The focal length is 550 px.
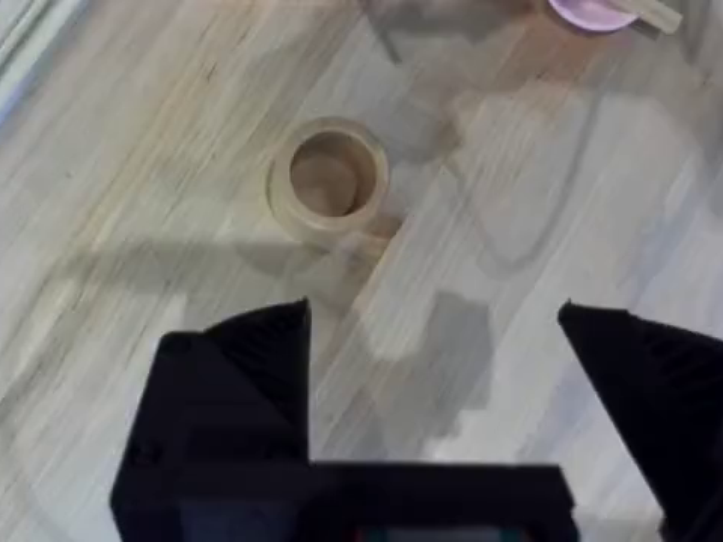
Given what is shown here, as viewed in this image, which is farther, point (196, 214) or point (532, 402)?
point (532, 402)

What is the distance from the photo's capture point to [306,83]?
1.094 feet

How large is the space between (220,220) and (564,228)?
21.6 centimetres

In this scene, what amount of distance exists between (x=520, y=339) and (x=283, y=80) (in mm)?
216

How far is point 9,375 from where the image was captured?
290mm

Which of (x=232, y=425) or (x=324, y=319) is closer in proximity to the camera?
(x=232, y=425)

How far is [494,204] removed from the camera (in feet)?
1.160

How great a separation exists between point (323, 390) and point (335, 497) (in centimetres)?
21.2

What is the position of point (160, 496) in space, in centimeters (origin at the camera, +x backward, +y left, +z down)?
(-12.1, 4.6, 5.1)

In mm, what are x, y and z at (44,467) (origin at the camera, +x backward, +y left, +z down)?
(-292, 177, 110)

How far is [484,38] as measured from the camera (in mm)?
359

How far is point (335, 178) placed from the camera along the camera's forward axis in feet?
1.068

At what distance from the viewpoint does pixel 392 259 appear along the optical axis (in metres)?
0.338

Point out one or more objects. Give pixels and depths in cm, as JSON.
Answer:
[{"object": "cup", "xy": [329, 178], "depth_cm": 32.5}]

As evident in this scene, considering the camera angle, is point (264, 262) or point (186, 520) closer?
point (186, 520)

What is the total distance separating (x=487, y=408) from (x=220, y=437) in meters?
0.241

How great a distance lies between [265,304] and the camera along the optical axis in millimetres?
321

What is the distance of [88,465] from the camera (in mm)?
296
